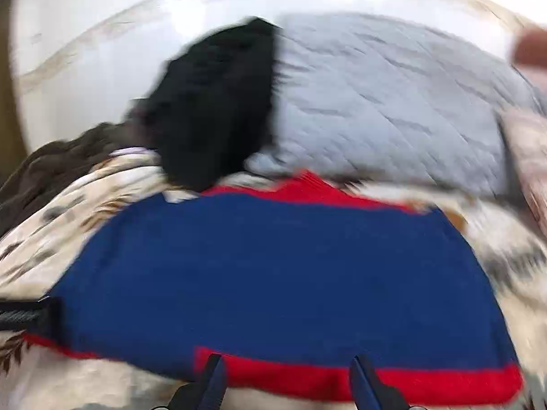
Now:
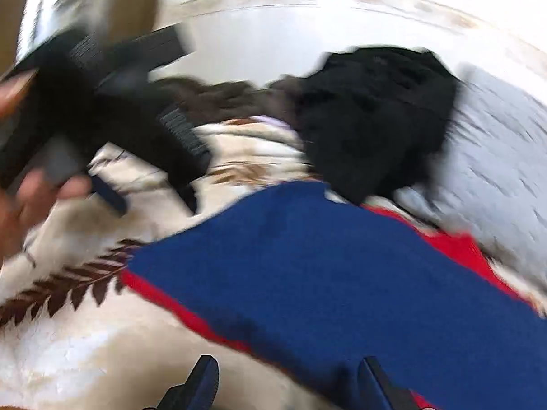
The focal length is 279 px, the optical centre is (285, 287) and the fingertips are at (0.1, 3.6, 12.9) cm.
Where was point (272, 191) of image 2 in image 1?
[118, 219]
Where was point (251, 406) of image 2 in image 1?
[109, 395]
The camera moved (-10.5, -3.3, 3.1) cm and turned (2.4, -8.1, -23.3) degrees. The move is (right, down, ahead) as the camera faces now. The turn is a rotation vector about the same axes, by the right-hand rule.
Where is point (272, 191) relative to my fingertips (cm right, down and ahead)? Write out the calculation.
Same point in image 1: (118, 219)
Lens distortion: too large to triangulate
Depth ≈ 26.5 cm
Right of the camera ≈ -1.3 cm
Down from the camera ≈ -9.5 cm
Offset = (right, down, depth) - fingertips = (-1.3, -9.5, 26.5) - (0.1, 3.6, 12.9) = (-1.4, -13.1, 13.6) cm
Between the fingers? no
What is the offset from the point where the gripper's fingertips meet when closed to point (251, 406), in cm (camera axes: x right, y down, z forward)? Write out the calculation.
Same point in image 1: (109, 395)
Lens distortion: too large to triangulate
Depth ≈ 14.2 cm
Right of the camera ≈ -1.8 cm
Down from the camera ≈ 6.5 cm
Offset = (right, down, depth) - fingertips = (-1.8, 6.5, 14.2) - (0.1, 3.6, 12.9) = (-1.9, 2.9, 1.3) cm
Between the fingers? no
